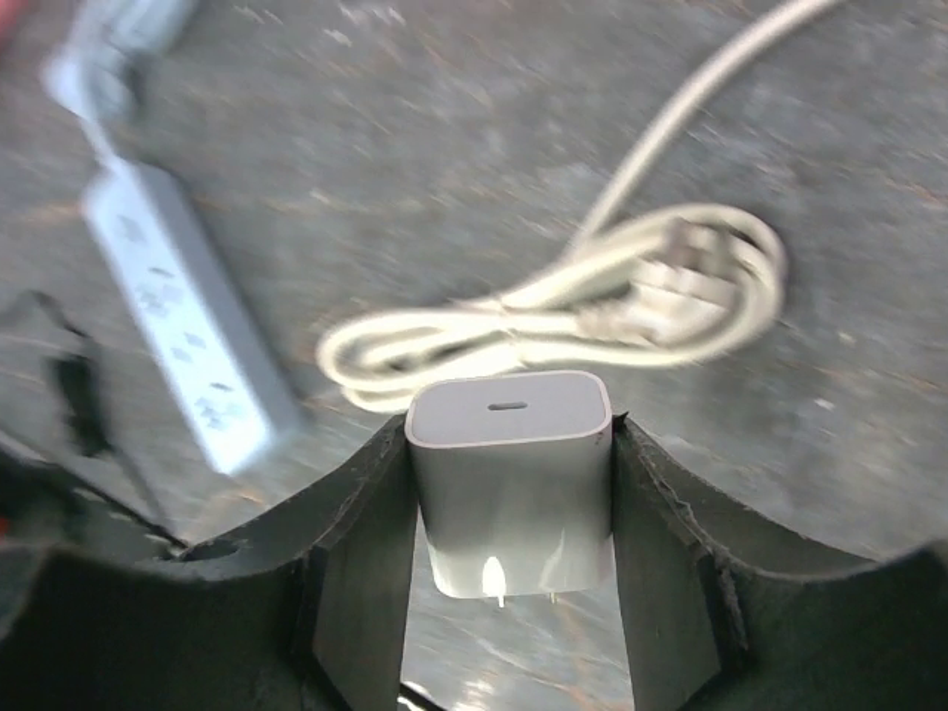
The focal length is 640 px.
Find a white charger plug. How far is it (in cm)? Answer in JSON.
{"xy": [510, 433], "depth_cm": 12.8}
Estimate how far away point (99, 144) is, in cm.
38.0
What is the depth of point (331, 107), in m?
0.306
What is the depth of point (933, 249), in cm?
20.9
